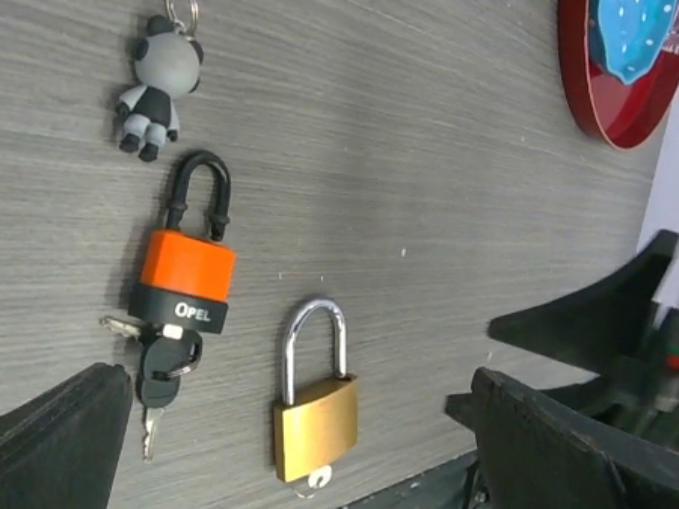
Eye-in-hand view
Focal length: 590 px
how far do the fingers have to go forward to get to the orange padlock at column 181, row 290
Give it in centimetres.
Around 9.3 cm

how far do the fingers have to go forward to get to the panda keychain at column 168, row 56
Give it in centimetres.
Around 15.3 cm

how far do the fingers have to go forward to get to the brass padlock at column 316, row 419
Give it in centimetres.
Around 9.6 cm

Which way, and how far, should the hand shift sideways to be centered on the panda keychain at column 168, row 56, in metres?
Left 0.055 m

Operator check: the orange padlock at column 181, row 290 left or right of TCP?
Left

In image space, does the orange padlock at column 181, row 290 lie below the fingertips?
No

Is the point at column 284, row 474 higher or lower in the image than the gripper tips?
Lower

